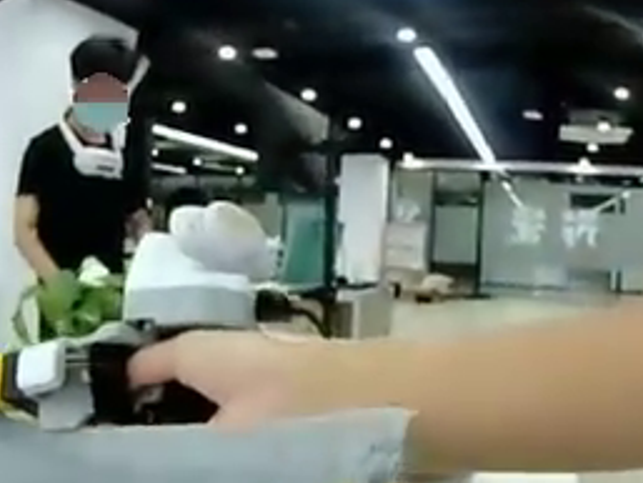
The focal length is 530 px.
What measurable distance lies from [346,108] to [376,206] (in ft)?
3.403

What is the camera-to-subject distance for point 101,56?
1456 mm

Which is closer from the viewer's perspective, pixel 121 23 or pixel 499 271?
pixel 121 23

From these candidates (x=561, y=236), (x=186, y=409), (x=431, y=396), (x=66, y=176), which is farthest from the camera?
(x=561, y=236)

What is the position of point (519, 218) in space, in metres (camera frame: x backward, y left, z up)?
(-4.949, -1.927, 0.227)

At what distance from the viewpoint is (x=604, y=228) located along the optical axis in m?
4.676

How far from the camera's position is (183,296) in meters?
0.242

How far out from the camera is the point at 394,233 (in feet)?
17.081

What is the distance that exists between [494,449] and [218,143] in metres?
5.152

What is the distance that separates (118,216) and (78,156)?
241 mm

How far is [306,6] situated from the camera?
11.935ft

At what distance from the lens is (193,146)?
5.096 metres

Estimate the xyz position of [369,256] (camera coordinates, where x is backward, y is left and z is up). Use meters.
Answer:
(-5.033, -0.448, -0.142)

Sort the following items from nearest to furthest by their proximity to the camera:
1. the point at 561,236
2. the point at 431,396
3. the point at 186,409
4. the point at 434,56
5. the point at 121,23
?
the point at 431,396
the point at 186,409
the point at 121,23
the point at 434,56
the point at 561,236

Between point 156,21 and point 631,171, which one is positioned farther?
point 631,171

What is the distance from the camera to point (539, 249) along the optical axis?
4.856 meters

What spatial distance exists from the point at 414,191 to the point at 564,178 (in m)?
1.527

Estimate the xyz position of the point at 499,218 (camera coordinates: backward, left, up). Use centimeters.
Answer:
(-502.2, -174.1, 22.7)

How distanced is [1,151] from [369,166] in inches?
132.53

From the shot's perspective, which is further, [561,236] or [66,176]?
[561,236]

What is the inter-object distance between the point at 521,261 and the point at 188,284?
199.52 inches

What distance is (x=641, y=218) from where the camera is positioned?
456.1 centimetres

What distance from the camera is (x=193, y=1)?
11.612 ft
